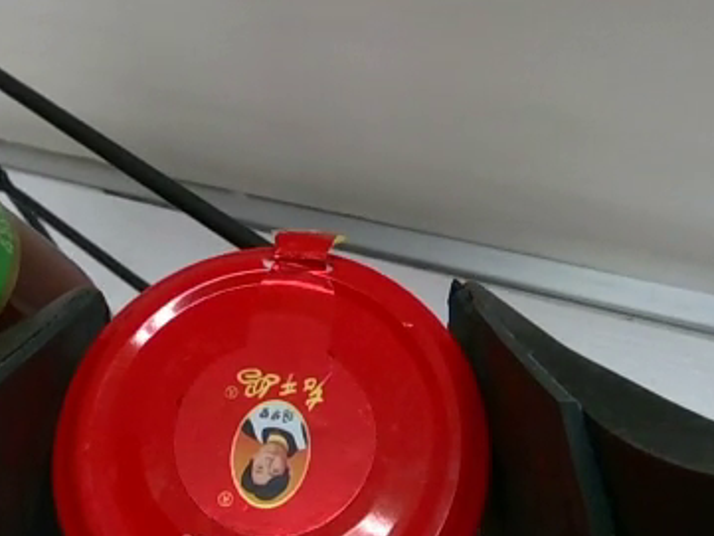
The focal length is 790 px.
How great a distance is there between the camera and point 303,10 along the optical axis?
0.340 metres

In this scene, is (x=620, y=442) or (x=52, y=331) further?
(x=52, y=331)

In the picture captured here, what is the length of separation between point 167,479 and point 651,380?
36.3 cm

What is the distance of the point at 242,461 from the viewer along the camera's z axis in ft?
0.323

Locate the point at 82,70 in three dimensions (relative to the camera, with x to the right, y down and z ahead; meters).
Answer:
(-0.154, -0.111, 0.421)

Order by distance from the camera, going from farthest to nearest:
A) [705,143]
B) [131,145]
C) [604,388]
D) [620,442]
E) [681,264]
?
[131,145]
[681,264]
[705,143]
[604,388]
[620,442]

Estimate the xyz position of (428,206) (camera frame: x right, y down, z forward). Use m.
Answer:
(0.040, -0.035, 0.446)

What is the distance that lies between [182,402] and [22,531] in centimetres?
2.4

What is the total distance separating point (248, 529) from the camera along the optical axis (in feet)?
0.310

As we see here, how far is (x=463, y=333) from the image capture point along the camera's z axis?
0.393 feet

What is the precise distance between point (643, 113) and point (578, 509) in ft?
1.005

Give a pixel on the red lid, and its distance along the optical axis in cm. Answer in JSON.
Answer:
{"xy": [271, 483], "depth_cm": 9.7}

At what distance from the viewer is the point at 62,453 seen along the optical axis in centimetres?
10.1

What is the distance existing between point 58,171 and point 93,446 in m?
0.436

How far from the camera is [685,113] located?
33.4 cm

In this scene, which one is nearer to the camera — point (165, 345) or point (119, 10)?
point (165, 345)

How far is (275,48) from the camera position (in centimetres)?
36.5

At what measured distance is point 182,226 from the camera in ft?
1.534
